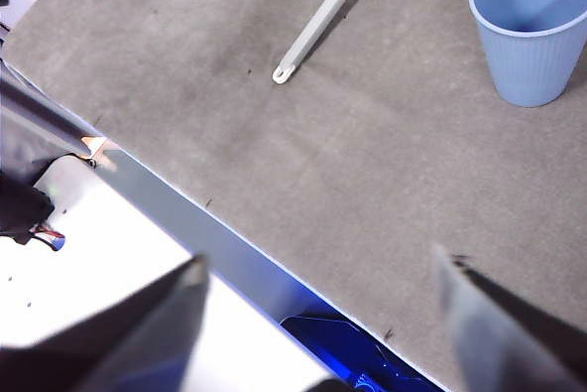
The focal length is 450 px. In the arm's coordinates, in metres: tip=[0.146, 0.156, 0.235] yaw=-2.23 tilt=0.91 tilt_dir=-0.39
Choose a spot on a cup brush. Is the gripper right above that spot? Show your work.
Cup brush: pixel (323, 22)
Going straight down, the gripper lands at: (421, 355)
Gap right in the image ~ -0.070 m
Gap up in the image ~ 0.327 m
Image right, in the arm's axes = (cos(yaw), sin(yaw)) = (cos(-2.23), sin(-2.23)) = (-0.612, -0.790)
Image up, in the arm's axes = (-sin(yaw), cos(yaw)) = (0.790, -0.612)
Move = gap right * image right + gap up * image up = -0.070 * (-0.612, -0.790) + 0.327 * (0.790, -0.612) = (0.301, -0.145) m
Target = tip + move = (0.146, 0.156) + (0.301, -0.145) = (0.447, 0.011) m
Length of the move = sqrt(0.301**2 + (-0.145)**2) = 0.334 m
Lined up (within 0.02 m)? 0.334 >= 0.02, so no
